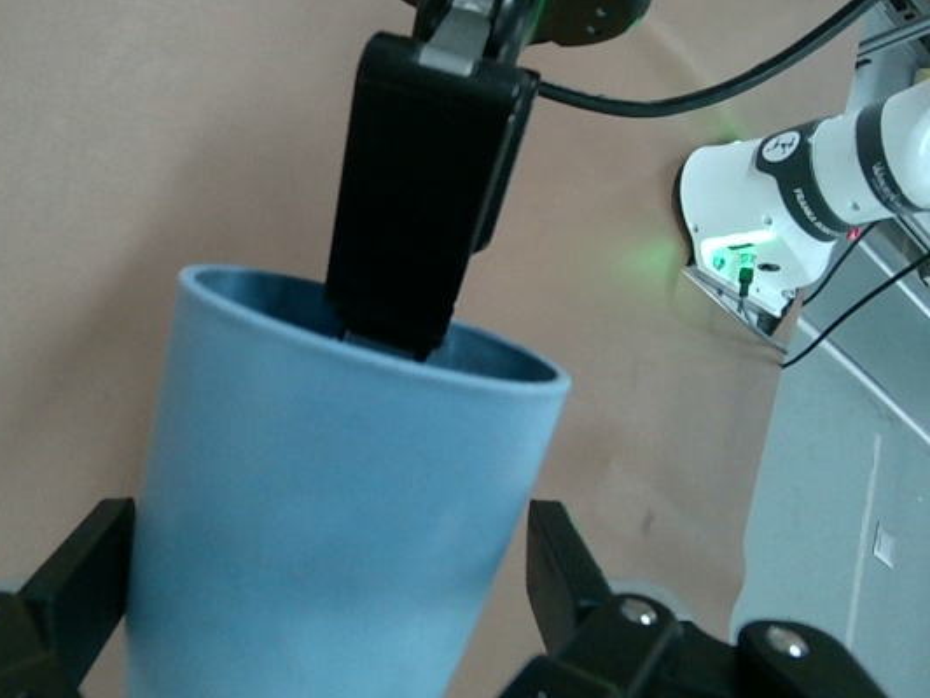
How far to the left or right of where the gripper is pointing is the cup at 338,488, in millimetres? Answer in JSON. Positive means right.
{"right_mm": 4}
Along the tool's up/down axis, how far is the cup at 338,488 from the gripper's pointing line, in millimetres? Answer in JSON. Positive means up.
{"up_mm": 31}
